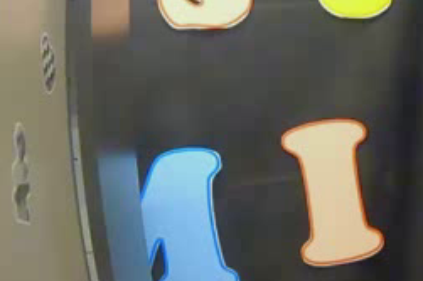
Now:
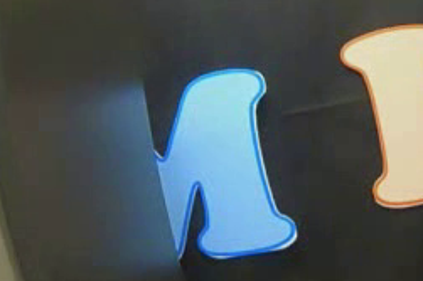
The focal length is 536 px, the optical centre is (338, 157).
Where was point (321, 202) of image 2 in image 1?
[259, 259]
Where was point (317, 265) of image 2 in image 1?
out of view
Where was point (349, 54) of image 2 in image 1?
[288, 141]
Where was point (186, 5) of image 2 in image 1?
[161, 89]
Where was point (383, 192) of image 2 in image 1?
[309, 253]
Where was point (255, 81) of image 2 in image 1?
[212, 159]
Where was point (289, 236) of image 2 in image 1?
out of view
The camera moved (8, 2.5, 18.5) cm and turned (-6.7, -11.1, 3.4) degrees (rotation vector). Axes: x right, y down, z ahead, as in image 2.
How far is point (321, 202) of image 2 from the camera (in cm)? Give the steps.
Match in image 1: (259, 259)
Lens distortion: too large to triangulate
Depth by eye ≈ 79.5 cm
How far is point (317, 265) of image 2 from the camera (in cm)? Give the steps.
Match in image 1: out of view, so can't triangulate
Depth by eye ≈ 79.0 cm
